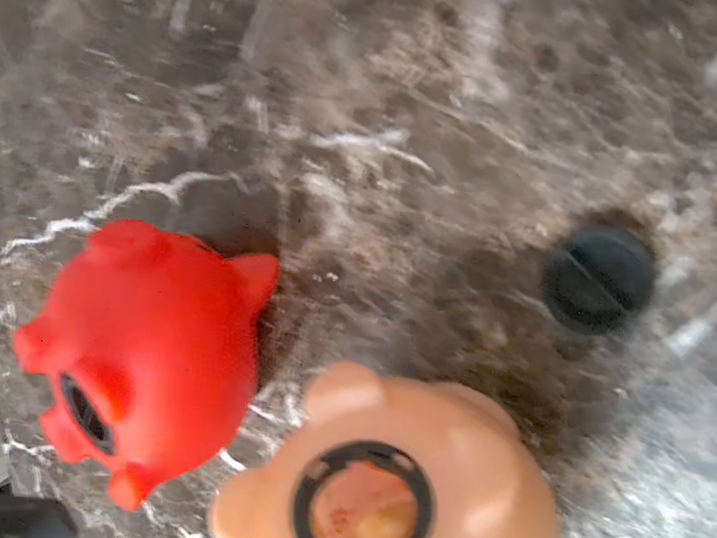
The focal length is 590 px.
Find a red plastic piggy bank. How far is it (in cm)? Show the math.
Pixel: (139, 337)
Endpoints: (14, 334), (251, 396)
Span in pixels = sqrt((251 - 14)^2 + (396 - 334)^2) = 245 px
Physical span ≈ 11.2 cm
Distance = focal length * physical span / span in pixels = 590 * 11.2 / 245 = 27.0 cm
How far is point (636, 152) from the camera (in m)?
0.188
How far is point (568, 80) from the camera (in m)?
0.196
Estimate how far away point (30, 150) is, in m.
0.438
